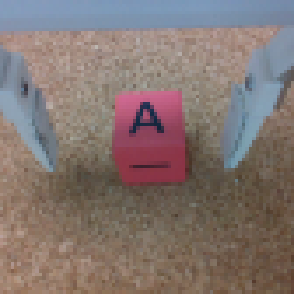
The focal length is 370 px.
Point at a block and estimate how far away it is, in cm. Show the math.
Location: (148, 138)
Edges: (148, 92), (148, 180)
Apparent size = 180 - 92 = 88 px
Physical size ≈ 4.3 cm
Distance = focal length * physical size / apparent size = 370 * 4.3 / 88 = 18.1 cm
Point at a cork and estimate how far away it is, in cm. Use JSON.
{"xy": [148, 229], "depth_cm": 18.0}
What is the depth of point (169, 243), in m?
0.175
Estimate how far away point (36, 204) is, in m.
0.194
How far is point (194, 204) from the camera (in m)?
0.186
